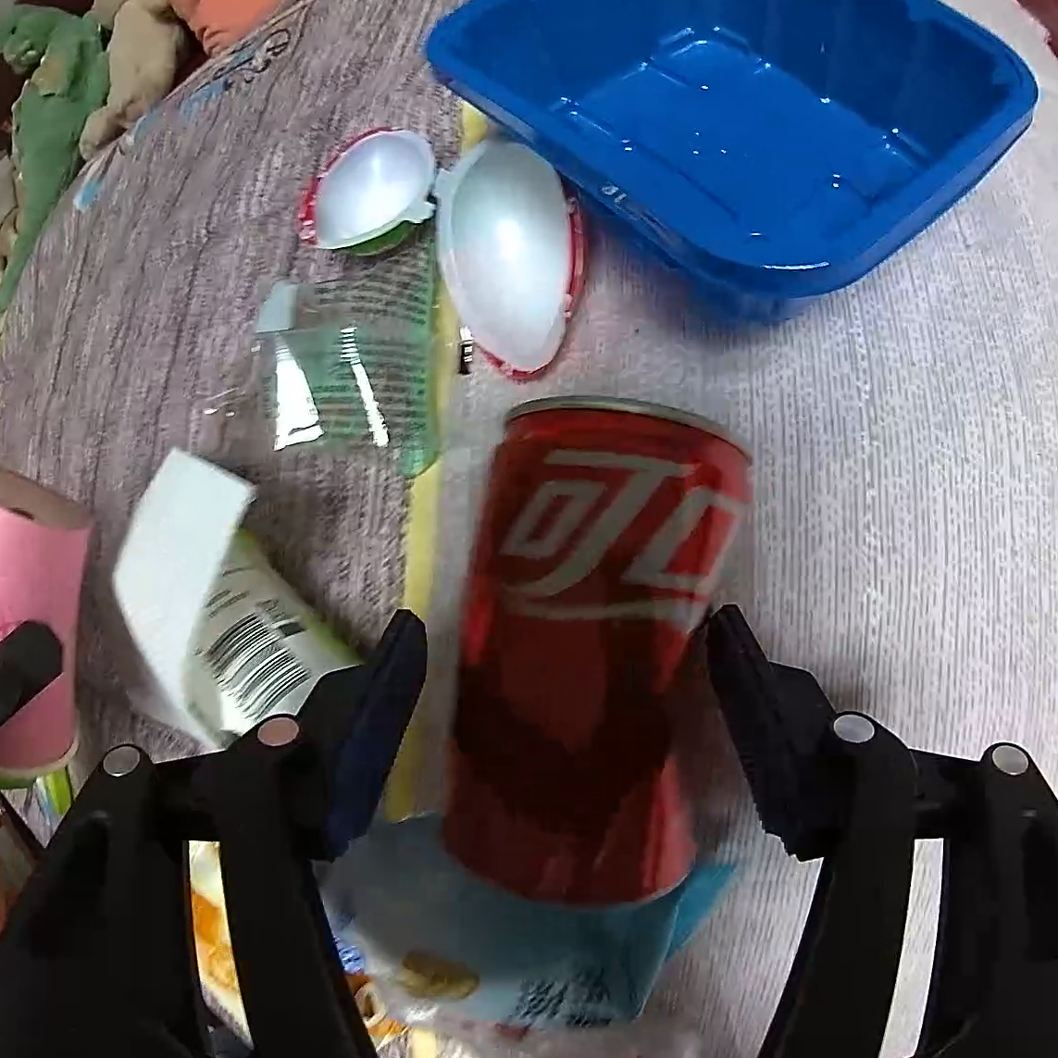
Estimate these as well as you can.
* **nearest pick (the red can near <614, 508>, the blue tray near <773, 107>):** The red can
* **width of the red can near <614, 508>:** 37 mm
